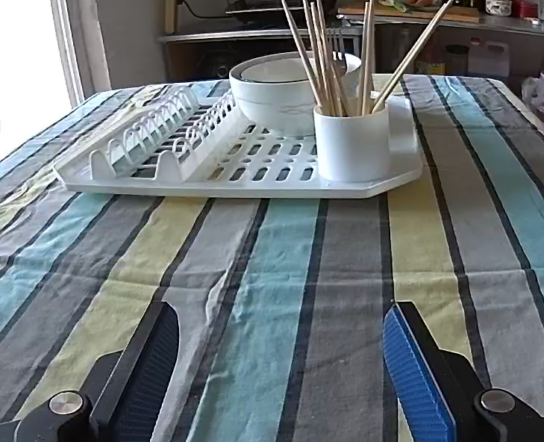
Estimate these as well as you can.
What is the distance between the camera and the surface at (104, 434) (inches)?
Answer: 2.9
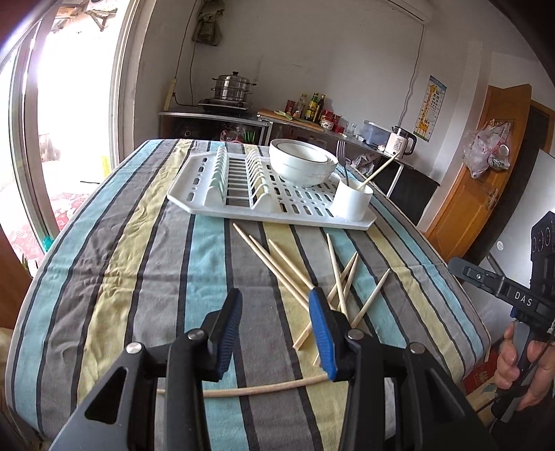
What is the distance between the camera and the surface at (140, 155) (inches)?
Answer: 17.8
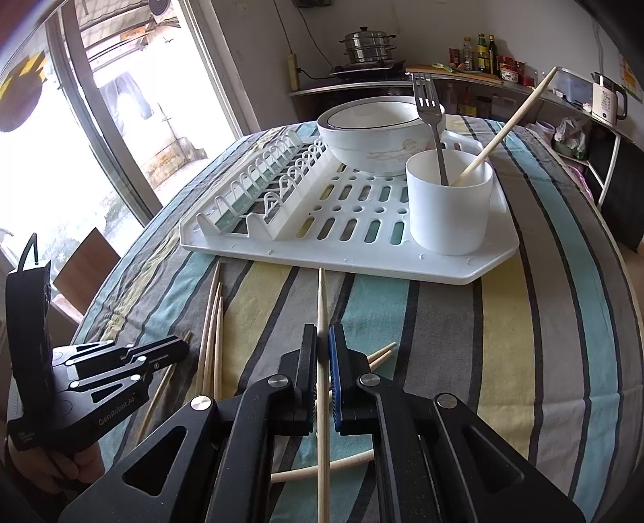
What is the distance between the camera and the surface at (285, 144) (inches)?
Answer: 14.6
